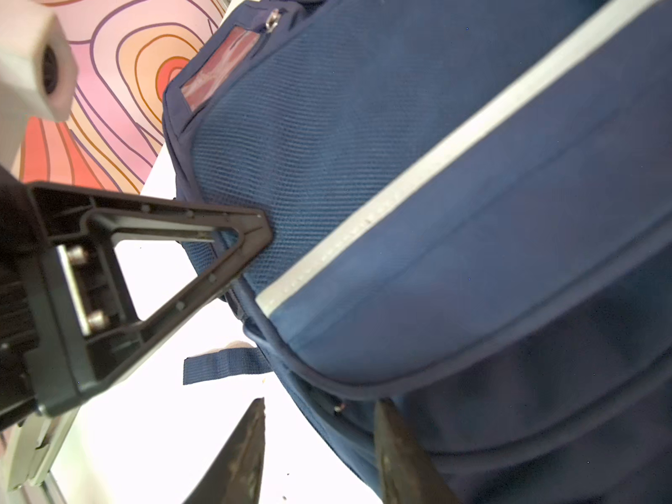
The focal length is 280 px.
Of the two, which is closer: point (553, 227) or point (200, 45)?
point (553, 227)

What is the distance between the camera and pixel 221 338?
285 mm

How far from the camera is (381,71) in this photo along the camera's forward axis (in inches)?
4.73

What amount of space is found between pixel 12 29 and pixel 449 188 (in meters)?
0.16

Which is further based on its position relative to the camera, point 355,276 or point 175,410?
point 175,410

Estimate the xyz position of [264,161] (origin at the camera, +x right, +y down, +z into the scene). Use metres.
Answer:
(-0.033, -0.039, 0.129)

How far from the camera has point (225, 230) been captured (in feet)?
0.39

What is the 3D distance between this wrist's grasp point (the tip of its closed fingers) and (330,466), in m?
0.16

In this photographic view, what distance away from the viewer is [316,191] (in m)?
0.12

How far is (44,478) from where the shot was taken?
33.4 centimetres

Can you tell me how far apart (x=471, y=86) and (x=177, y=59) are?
1.803 ft

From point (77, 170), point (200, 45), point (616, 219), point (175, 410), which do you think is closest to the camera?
point (616, 219)

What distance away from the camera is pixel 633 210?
0.262 feet

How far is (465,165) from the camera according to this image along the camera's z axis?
95 mm

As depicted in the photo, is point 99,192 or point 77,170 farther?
point 77,170

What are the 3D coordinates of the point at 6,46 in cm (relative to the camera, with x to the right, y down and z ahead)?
(-11.0, -6.5, 8.8)

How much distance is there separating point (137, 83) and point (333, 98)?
0.48 metres

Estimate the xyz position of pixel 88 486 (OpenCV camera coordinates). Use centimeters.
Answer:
(-28.0, 24.9, 30.5)

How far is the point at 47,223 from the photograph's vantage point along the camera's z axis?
7.9cm

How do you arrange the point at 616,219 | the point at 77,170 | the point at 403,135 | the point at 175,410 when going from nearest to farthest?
the point at 616,219, the point at 403,135, the point at 175,410, the point at 77,170

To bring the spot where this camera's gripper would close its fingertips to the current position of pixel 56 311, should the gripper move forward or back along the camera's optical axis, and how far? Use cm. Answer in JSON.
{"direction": "back", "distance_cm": 1.9}

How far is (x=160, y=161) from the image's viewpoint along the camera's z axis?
420 mm

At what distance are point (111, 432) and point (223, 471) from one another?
374 mm

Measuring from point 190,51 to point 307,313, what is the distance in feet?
1.86

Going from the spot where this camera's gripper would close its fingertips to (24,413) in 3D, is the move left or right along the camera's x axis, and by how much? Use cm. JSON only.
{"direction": "left", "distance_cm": 7.6}

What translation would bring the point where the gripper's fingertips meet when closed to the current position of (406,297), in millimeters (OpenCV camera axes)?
(31, -35, 8)
